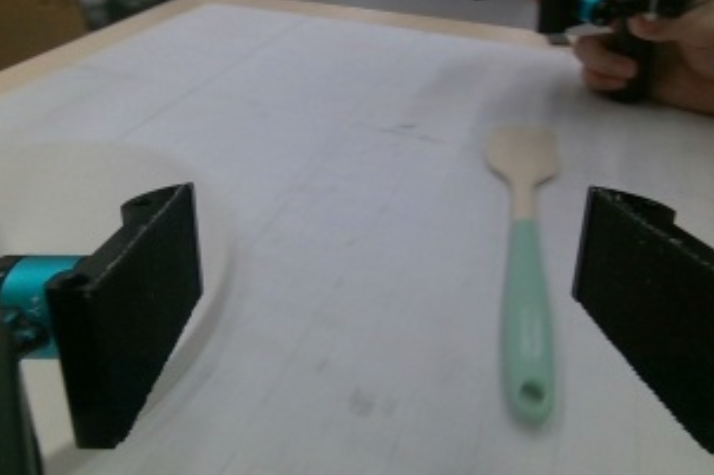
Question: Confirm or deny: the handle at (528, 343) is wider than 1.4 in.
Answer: No.

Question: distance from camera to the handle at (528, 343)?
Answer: Approximately 191 mm.

